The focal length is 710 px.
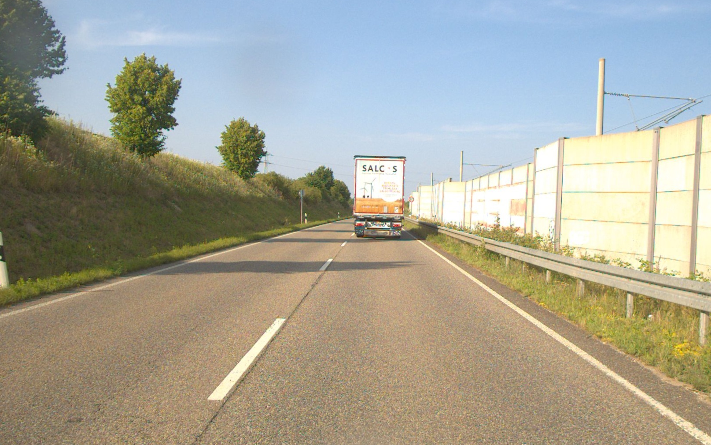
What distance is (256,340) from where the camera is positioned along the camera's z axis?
8045 millimetres

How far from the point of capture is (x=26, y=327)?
8.50 meters

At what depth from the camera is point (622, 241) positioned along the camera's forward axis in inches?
964

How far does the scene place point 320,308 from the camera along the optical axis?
35.8 ft

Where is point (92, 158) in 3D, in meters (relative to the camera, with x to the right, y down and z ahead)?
(-11.09, -2.59, 30.42)

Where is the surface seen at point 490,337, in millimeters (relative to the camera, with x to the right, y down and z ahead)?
(1656, 1336, 8685)

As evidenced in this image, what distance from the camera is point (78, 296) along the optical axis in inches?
449

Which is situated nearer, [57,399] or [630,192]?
[57,399]

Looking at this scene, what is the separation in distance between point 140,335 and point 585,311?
6237mm

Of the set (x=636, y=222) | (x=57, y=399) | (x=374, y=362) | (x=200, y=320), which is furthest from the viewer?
(x=636, y=222)

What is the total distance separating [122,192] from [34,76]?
19.2 feet

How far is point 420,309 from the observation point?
10965 mm

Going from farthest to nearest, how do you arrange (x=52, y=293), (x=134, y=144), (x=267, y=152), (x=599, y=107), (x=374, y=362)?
(x=267, y=152)
(x=134, y=144)
(x=599, y=107)
(x=52, y=293)
(x=374, y=362)

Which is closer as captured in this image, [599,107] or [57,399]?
[57,399]

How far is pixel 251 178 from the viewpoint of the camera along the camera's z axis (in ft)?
238

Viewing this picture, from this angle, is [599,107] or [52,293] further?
[599,107]

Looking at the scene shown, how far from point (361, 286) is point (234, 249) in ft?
38.4

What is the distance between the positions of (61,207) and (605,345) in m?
19.4

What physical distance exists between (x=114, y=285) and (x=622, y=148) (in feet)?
60.1

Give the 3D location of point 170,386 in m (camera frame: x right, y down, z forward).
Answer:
(-1.54, 1.30, 6.02)

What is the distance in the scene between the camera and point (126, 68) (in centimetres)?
4226

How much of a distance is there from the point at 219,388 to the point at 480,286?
922 centimetres

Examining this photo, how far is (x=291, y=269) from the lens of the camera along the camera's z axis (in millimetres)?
17587
